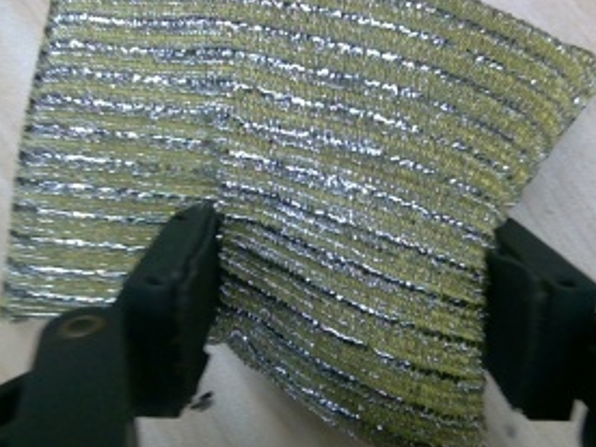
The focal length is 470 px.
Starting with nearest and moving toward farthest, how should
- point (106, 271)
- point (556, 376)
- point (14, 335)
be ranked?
1. point (556, 376)
2. point (106, 271)
3. point (14, 335)

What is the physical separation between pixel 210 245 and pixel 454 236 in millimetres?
42

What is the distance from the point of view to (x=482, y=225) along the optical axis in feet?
0.262

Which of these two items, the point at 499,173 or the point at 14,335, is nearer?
the point at 499,173

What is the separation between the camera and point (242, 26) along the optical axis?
0.091 metres

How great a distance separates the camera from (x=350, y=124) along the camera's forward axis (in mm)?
84

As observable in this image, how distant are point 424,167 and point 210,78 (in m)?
0.044

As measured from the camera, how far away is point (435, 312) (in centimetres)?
7.9

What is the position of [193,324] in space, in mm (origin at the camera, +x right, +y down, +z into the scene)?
(-17, 16, 75)

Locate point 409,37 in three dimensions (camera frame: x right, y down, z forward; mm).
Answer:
(20, -33, 84)

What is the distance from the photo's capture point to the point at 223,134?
0.296ft

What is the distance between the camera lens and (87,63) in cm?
9.5

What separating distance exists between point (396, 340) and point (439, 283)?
0.039 ft

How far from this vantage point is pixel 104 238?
9.5cm

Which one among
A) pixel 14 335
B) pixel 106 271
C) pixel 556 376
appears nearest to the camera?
pixel 556 376

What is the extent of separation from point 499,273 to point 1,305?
0.107 m

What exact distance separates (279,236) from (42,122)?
0.183 feet

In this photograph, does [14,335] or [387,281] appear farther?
[14,335]

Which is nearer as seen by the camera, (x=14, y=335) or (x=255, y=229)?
(x=255, y=229)

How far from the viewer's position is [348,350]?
3.19 inches

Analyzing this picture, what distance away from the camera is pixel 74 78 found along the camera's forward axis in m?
0.095

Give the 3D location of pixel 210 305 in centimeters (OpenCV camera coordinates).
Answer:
(-1.6, 1.5, 8.5)

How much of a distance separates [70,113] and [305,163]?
0.166 ft
